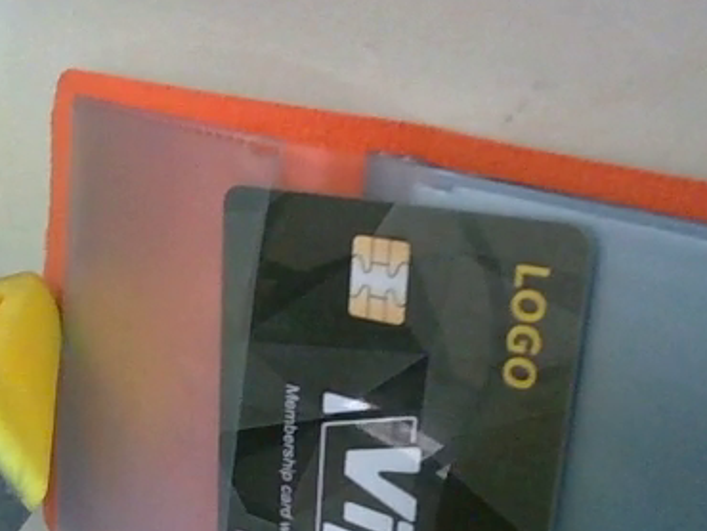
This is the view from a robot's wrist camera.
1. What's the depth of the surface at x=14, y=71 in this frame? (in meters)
0.155
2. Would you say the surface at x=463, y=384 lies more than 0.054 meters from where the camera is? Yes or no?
yes
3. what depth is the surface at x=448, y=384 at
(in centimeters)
10.4
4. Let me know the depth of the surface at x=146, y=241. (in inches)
5.5
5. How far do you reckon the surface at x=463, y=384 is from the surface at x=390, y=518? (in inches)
1.0
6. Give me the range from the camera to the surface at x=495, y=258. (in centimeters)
10.0
